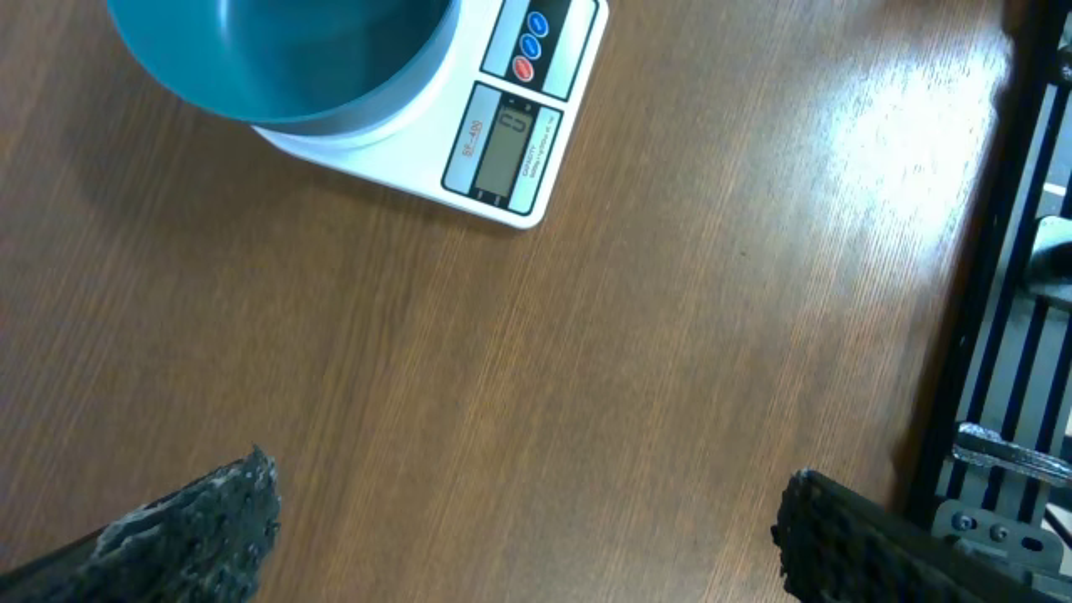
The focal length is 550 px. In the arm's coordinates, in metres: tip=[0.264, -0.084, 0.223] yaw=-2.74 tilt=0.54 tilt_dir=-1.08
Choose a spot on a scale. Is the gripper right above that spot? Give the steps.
Scale: pixel (466, 149)
Spot straight below the gripper: (556, 389)
Error right in the image ≈ -0.054 m
Error up in the image ≈ 0.140 m
Image right, in the arm's axes = (cos(yaw), sin(yaw)) = (cos(-2.74), sin(-2.74)) = (-0.920, -0.391)
Image up, in the arm's axes = (-sin(yaw), cos(yaw)) = (0.391, -0.920)
Move = error right × image right + error up × image up = -0.054 × (-0.920, -0.391) + 0.140 × (0.391, -0.920) = (0.104, -0.108) m
Target = tip + move = (0.264, -0.084) + (0.104, -0.108) = (0.368, -0.192) m
Length of the move = √(0.104² + (-0.108)²) = 0.150 m
Lined up (within 0.02 m)? 0.150 ≥ 0.02, so no
